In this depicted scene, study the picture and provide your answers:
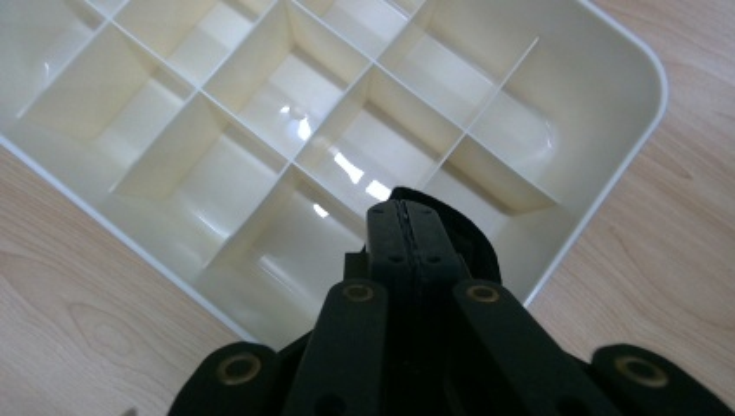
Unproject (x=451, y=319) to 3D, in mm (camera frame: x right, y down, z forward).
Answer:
(16, 22, 73)

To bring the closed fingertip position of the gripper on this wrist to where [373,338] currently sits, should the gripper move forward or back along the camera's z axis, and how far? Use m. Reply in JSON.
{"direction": "back", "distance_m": 0.054}

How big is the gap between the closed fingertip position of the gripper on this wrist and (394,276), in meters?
0.04

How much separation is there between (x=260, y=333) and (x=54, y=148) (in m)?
0.14

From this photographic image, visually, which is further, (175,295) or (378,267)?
(175,295)

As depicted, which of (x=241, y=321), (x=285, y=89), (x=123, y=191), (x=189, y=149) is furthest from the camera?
(x=285, y=89)

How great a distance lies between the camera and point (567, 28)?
17.4cm

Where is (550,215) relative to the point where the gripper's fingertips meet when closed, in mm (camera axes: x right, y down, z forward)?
(80, -3, 70)

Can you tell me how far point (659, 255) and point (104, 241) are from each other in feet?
1.10

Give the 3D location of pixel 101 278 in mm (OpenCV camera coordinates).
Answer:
(-155, 41, 218)

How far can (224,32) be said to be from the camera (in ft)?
0.76

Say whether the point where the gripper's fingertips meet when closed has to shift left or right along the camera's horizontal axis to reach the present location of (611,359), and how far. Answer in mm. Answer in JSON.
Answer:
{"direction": "right", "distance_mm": 28}

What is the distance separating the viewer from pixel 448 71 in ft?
0.77

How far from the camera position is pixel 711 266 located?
230mm

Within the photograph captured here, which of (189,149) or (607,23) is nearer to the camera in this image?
(607,23)

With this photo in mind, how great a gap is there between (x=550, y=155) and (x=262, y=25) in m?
0.18

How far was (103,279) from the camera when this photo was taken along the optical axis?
0.22 meters

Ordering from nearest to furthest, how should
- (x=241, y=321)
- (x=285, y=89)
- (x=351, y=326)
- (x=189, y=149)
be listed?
(x=351, y=326), (x=241, y=321), (x=189, y=149), (x=285, y=89)

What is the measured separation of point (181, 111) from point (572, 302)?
0.789ft

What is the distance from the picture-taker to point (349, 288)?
0.07 m

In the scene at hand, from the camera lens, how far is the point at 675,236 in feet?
0.76

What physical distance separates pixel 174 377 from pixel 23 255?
0.372 feet

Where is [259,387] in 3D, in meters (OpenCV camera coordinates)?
(-0.015, 0.025, 0.052)

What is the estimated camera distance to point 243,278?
208 millimetres

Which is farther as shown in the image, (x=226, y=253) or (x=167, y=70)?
(x=167, y=70)

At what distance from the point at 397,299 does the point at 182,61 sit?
22.2cm

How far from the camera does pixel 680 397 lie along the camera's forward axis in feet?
0.16
